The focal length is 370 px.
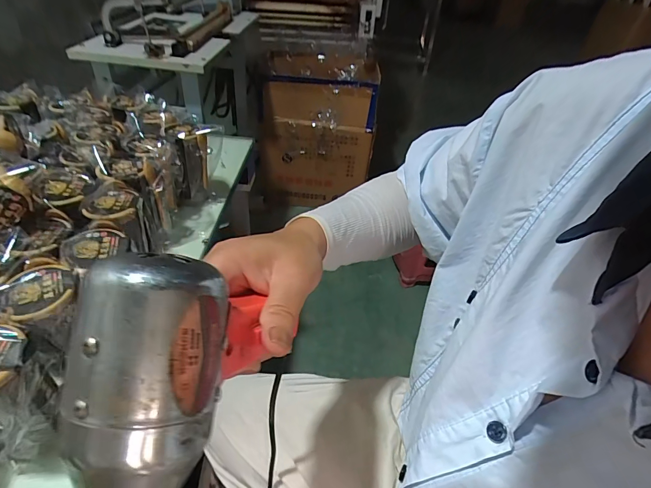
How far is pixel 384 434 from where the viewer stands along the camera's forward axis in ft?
1.372

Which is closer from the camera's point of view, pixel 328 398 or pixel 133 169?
pixel 328 398

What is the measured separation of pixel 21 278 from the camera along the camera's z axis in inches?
14.35

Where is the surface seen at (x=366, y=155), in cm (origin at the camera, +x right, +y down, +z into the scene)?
(17.5, -37.7, 159.4)

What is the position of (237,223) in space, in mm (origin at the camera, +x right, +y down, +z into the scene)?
(-343, -80, 1459)

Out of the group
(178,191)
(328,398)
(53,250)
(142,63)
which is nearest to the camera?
(53,250)

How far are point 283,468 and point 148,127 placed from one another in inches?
21.43

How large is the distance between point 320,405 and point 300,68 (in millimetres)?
1565

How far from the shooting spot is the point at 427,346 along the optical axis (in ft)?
1.065

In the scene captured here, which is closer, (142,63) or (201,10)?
(142,63)

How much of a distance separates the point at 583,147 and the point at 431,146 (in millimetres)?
145

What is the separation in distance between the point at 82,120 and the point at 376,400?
625 mm

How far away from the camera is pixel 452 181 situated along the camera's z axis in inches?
12.02

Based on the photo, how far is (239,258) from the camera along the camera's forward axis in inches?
8.69

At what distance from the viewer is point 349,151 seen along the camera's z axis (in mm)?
1548

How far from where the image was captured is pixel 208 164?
650mm

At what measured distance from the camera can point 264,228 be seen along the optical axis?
1740 mm

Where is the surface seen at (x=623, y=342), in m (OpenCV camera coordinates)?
(0.135, 0.045, 0.169)

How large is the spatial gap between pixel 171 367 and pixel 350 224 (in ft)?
0.667

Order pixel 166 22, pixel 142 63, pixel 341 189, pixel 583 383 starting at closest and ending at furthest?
pixel 583 383
pixel 142 63
pixel 166 22
pixel 341 189

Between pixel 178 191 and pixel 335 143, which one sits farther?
pixel 335 143

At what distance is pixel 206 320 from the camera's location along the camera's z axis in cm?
14.4

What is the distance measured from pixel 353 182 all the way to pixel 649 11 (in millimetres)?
1624
